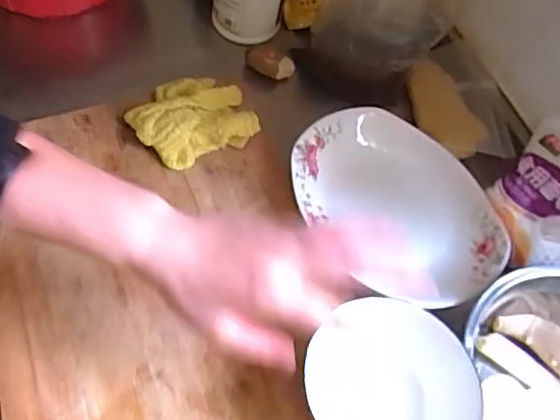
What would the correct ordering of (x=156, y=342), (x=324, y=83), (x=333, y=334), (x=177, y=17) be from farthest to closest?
(x=177, y=17)
(x=324, y=83)
(x=156, y=342)
(x=333, y=334)

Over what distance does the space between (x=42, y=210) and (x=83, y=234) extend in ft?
0.096

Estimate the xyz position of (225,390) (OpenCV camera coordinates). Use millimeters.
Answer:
(-48, 155, 488)

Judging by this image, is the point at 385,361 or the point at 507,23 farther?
the point at 507,23

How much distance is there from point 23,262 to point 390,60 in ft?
1.482

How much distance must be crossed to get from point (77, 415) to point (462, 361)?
320 millimetres

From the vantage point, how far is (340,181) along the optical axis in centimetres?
61.7

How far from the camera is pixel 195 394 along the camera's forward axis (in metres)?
0.481

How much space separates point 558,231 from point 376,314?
0.690ft

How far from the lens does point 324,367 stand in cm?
44.7

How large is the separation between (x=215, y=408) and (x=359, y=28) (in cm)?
43.3

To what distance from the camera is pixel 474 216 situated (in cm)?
60.6

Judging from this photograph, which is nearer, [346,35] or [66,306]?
[66,306]

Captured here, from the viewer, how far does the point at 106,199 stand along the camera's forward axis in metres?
0.344

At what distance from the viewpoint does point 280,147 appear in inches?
24.28

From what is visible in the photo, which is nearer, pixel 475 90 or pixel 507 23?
pixel 475 90

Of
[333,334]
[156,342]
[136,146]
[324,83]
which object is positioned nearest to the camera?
[333,334]

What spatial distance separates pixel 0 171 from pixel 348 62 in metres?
0.452

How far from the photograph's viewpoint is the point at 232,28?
0.680 m

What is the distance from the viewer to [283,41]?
0.714 m

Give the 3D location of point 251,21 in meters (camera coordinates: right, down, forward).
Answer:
(-0.035, -0.225, 0.659)

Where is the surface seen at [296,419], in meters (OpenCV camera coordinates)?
(0.012, 0.178, 0.492)

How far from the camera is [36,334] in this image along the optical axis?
48.1 centimetres
